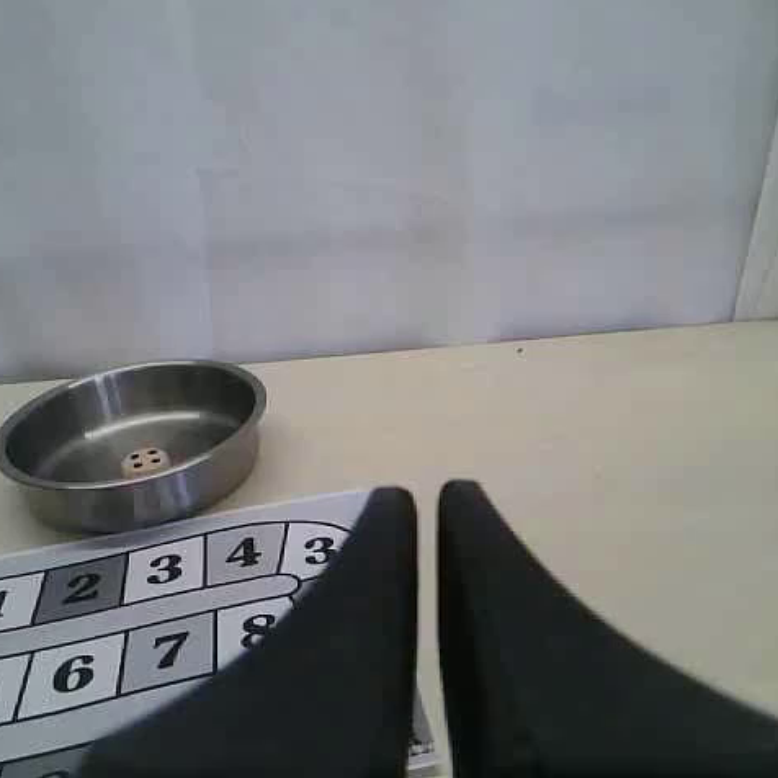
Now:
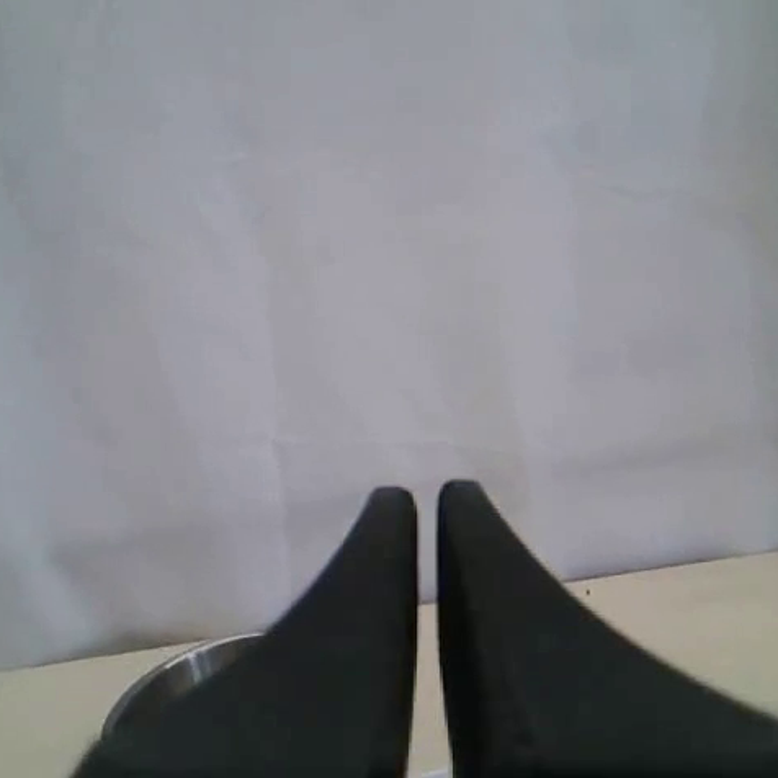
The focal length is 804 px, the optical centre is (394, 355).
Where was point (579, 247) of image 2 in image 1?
out of view
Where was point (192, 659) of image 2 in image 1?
[98, 381]
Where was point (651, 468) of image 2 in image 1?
[603, 229]
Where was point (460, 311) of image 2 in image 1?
[417, 24]
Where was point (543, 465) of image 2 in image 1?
[491, 217]
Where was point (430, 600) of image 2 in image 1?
[359, 353]
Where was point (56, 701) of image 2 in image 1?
out of view
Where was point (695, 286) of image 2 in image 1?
[683, 20]
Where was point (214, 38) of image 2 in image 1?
out of view
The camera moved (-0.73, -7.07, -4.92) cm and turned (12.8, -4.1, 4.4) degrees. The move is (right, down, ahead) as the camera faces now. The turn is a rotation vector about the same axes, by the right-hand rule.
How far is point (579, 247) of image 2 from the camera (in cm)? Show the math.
Same point in image 1: out of view, so can't triangulate
Estimated depth ≈ 66.8 cm
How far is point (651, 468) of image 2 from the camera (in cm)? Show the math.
Same point in image 1: (603, 229)
Lens distortion: small
Corrected for the turn = (603, 229) rotated by (-12.8, 4.1, -4.4) degrees = (659, 391)
Disparity in y = 391 − 468 = -77 px
Pixels from centre = 391 − 355 = 36 px
Depth = (focal length × move down − pixels from centre × move ahead) / disparity = (804 × (-7.07) − 36 × (-4.92)) / (-77) = (-5684.28 − (-177.12)) / (-77) = -5507.16 / (-77) = 71.5 cm
